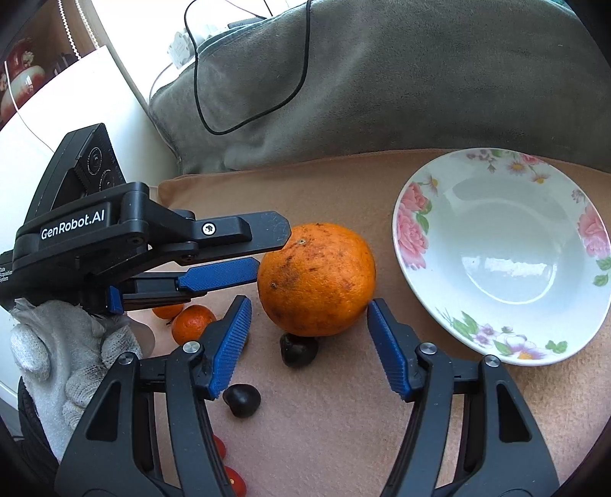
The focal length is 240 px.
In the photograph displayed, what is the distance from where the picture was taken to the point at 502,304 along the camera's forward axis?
0.10 m

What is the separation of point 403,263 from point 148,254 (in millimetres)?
123

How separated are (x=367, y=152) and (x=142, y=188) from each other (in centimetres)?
22.1

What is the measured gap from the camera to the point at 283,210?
0.25 metres

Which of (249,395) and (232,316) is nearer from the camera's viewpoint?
(232,316)

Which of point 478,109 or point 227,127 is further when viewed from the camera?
point 227,127

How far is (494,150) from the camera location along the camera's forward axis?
5.81 inches

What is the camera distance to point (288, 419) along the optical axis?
0.11m

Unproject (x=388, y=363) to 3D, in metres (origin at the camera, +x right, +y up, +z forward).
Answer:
(0.032, -0.047, 0.079)

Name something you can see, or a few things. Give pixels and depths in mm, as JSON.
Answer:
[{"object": "tan cloth", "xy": [344, 401], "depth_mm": 112}, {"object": "big orange", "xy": [316, 279], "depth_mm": 113}, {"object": "flowered bowl", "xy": [416, 229], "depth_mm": 144}]

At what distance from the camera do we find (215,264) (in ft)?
0.52

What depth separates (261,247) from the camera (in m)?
0.10

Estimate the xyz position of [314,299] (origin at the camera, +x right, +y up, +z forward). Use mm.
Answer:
(4, -28, 111)

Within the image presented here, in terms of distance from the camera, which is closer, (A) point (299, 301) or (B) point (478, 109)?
(A) point (299, 301)

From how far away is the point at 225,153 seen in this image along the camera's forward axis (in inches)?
13.39

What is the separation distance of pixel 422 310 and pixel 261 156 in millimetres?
258

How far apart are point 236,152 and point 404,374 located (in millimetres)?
340

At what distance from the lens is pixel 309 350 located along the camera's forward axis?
0.13 meters
